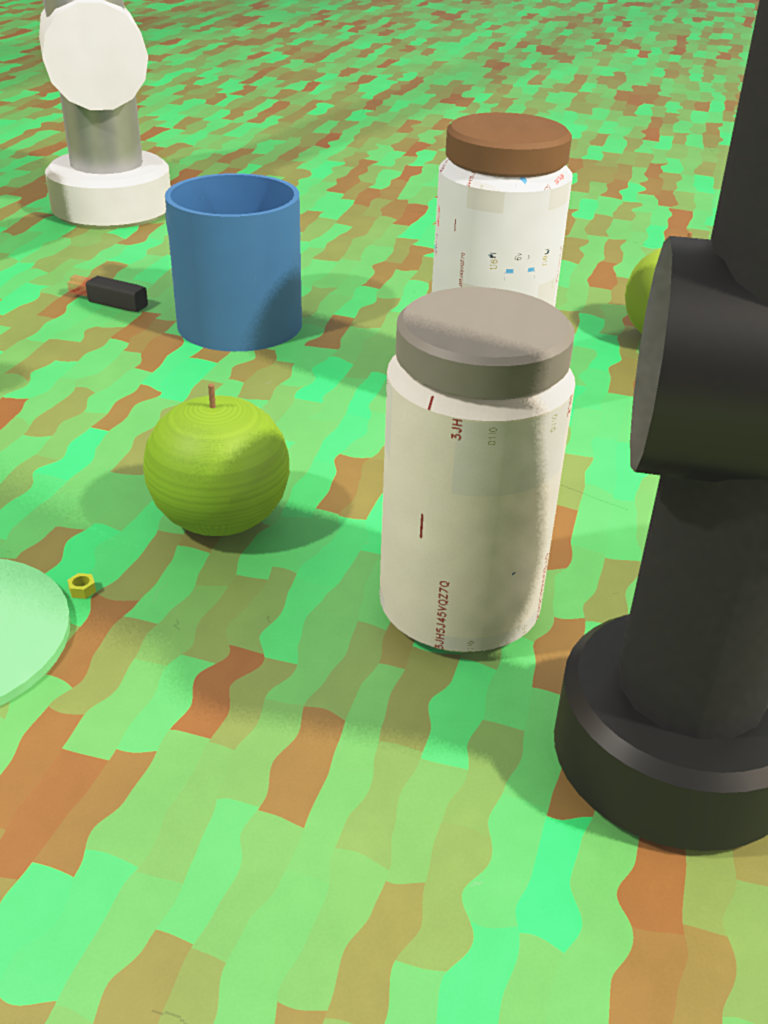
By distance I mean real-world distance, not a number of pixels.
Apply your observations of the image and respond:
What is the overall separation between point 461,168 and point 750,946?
0.34 meters

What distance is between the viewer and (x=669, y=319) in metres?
0.24

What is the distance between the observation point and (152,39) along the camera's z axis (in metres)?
1.31

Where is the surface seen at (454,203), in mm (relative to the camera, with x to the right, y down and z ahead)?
(33, -143, 473)

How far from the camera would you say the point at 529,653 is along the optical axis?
0.39 meters

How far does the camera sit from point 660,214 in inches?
31.75

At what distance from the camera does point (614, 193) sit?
2.777 feet

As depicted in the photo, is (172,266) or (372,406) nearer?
(372,406)

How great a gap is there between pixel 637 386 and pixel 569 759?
12.3cm

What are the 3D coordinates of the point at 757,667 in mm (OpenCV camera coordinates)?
(107, 45, 292)

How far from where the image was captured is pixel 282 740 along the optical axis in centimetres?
34.9

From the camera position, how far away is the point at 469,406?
323mm

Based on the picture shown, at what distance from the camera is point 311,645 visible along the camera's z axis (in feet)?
1.27

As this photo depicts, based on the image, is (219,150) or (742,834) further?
(219,150)

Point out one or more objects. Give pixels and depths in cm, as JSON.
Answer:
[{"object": "mug", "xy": [235, 260], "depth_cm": 55.7}, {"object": "nut", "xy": [83, 582], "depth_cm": 41.2}]

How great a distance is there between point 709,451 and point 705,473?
0.038ft

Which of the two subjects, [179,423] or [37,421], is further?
[37,421]

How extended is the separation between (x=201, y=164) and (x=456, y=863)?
0.72 m
